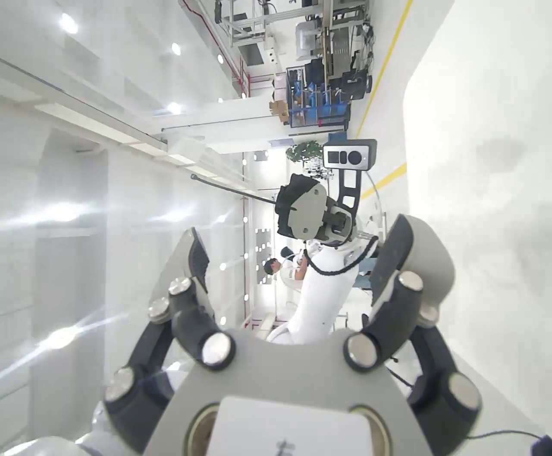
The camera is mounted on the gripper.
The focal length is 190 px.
Which one is closer up, the spot at (73,429) or the spot at (266,316)?
A: the spot at (266,316) B: the spot at (73,429)
Answer: B
Distance of the spot at (413,97) from the lens?
A: 7.4ft B: 3.4ft C: 0.7ft D: 1.5ft
Answer: D
Is the spot at (494,197) at a shallower depth than the spot at (168,166)?
A: Yes B: No
Answer: A
